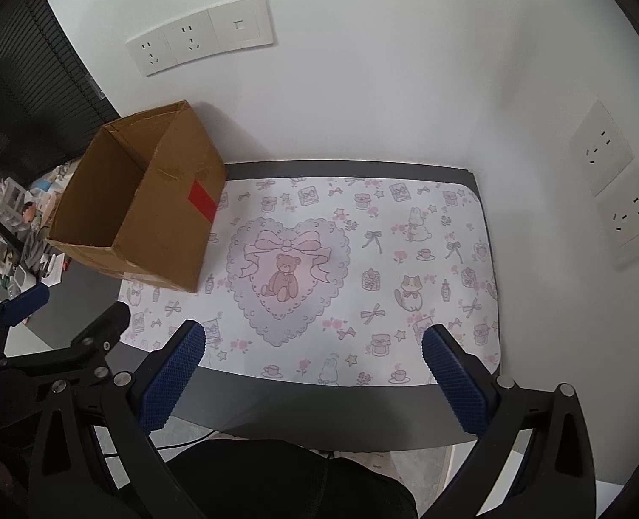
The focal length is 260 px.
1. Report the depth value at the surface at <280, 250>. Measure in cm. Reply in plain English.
From where the picture was taken, the surface at <280, 250> is about 46 cm away.
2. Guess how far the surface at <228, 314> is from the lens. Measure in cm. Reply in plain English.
The camera is separated from the surface at <228, 314> by 42 cm.
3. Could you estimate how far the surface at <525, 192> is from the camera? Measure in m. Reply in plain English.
The distance from the camera to the surface at <525, 192> is 0.30 m.
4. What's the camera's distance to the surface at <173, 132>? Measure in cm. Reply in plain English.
In camera coordinates, the surface at <173, 132> has a depth of 32 cm.
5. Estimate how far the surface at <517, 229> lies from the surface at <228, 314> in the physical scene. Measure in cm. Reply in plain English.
Taking depth into account, the surface at <228, 314> and the surface at <517, 229> are 51 cm apart.
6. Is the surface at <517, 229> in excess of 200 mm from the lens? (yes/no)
yes
